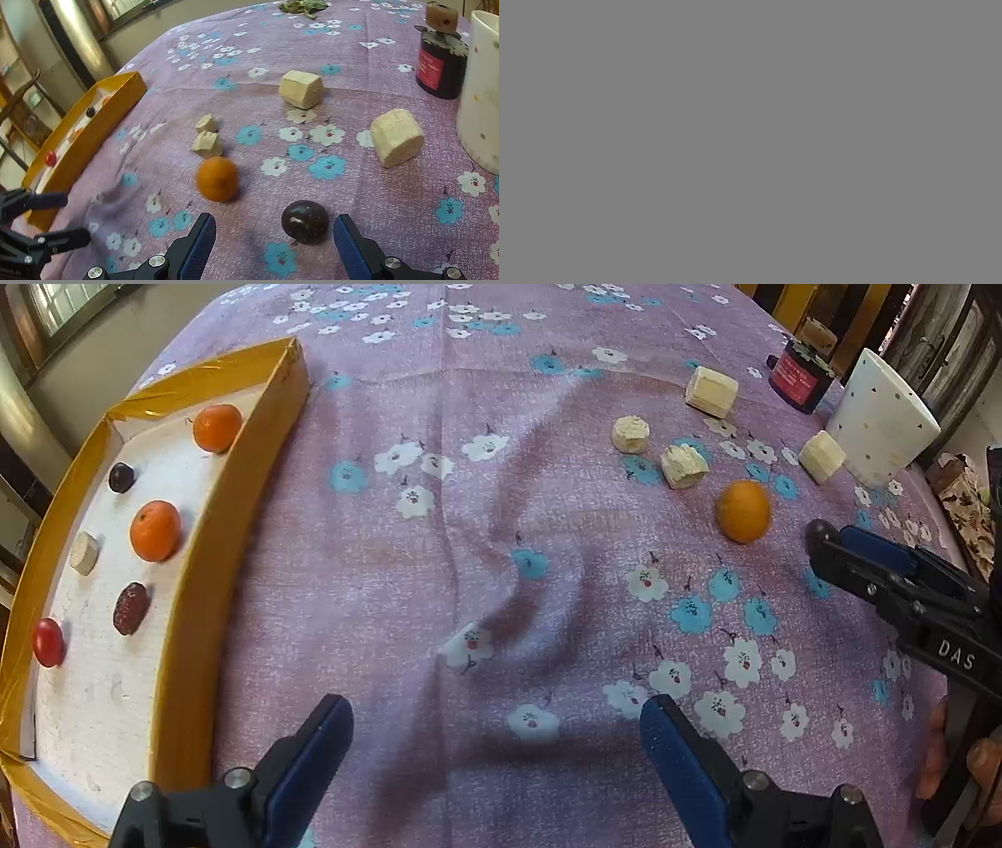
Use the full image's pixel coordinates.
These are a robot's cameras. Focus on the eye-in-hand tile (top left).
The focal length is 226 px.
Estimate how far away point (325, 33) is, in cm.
31.2
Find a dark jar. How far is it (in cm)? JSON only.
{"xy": [441, 68], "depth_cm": 15.4}
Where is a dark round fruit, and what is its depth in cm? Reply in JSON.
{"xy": [305, 222], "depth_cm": 12.1}
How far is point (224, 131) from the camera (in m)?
0.215
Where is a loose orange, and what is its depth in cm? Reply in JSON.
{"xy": [216, 178], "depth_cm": 14.8}
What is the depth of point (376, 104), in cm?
19.0
